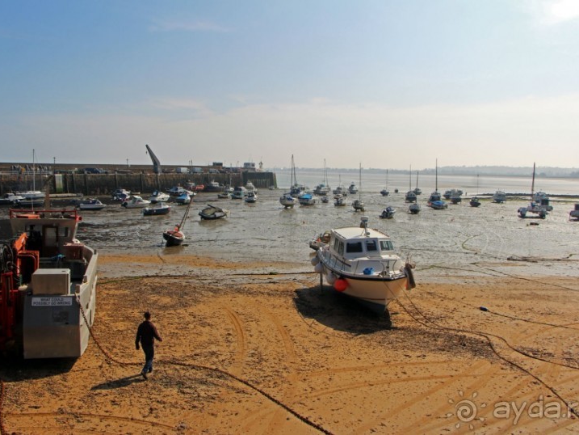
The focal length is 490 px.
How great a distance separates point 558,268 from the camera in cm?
2766

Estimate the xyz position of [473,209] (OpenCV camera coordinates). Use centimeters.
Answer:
(2830, -117, 7560)

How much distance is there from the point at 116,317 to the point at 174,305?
6.92ft

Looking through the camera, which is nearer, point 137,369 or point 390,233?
point 137,369

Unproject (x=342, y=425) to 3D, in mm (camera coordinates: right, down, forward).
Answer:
(931, 3643, 8543)

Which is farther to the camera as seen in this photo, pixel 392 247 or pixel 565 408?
pixel 392 247

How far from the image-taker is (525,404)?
9.63 meters

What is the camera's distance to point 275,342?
12604 millimetres

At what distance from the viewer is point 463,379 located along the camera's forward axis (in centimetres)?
1066

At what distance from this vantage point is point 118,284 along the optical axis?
1935cm

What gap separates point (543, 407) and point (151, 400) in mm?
7521

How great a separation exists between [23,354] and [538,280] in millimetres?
21664

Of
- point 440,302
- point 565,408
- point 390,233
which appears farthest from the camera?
point 390,233

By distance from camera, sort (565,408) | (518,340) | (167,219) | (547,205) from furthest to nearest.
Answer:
(547,205), (167,219), (518,340), (565,408)

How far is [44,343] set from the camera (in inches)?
386

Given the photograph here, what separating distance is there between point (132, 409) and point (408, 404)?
519 cm

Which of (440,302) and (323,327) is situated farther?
(440,302)

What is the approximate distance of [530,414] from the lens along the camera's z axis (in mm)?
9281

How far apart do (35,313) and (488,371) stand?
9.89 m

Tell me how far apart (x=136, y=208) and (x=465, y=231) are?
135 feet

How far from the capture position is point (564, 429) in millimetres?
8774

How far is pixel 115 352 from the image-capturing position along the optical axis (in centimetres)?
1128

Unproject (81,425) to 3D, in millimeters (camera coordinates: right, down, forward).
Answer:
(-3492, 3486, 8057)
